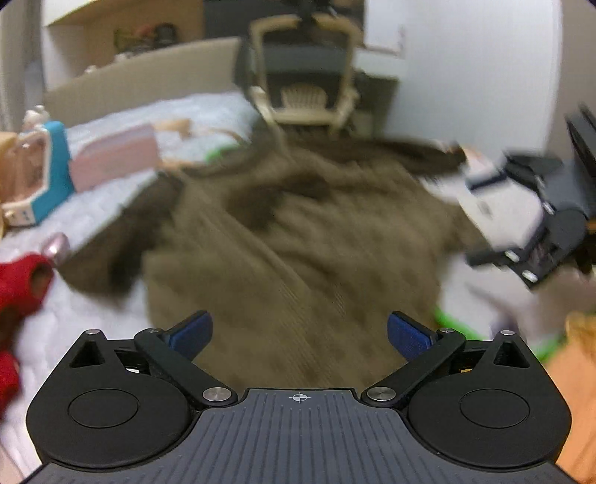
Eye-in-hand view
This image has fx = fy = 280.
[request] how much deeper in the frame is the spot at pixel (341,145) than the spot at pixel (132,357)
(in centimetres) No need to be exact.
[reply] Close to 37 centimeters.
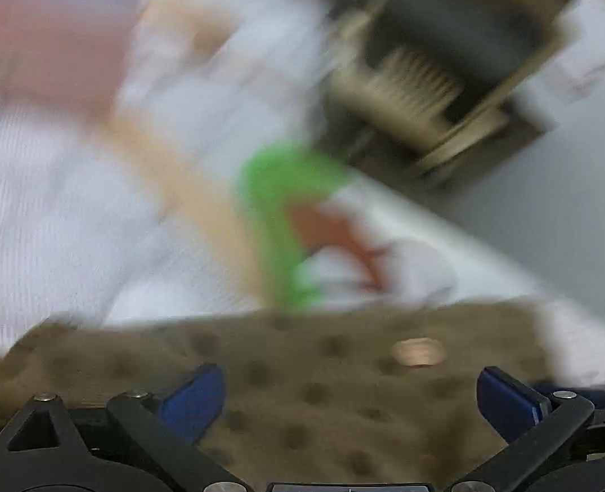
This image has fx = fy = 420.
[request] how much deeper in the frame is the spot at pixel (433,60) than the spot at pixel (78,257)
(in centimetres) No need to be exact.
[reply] Close to 73 centimeters.
